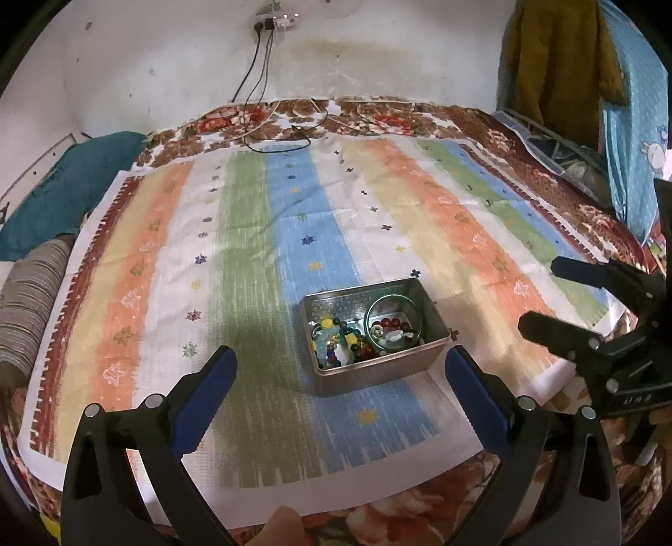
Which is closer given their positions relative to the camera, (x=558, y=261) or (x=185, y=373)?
(x=558, y=261)

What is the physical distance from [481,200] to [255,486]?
0.716 m

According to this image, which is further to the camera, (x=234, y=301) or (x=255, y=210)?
(x=255, y=210)

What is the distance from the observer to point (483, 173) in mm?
701

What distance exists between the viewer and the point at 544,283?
388 millimetres

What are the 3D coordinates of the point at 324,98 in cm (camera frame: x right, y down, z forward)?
(-6.3, -72.4, 86.3)

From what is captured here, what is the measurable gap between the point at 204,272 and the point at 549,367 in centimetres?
54.0

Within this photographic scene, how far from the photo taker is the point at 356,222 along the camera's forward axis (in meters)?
0.459

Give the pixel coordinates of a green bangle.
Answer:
[391,321]

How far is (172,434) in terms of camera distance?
0.178ft

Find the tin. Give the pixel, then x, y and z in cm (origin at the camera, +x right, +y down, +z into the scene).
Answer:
(372, 336), at (3.8, 7.2, 30.5)

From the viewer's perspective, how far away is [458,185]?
614mm

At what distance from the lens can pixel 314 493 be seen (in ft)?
0.571

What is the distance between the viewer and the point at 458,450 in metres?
0.195

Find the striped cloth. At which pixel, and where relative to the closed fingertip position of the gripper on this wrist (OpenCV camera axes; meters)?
(252, 235), offset (-0.152, -0.107, 0.297)

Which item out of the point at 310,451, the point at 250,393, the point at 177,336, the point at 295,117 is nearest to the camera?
the point at 310,451

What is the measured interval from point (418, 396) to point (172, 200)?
62.3 centimetres

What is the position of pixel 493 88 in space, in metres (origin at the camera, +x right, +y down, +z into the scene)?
(0.819, -1.010, 0.920)

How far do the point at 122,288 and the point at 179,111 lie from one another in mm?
834

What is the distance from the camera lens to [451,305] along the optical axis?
1.137ft
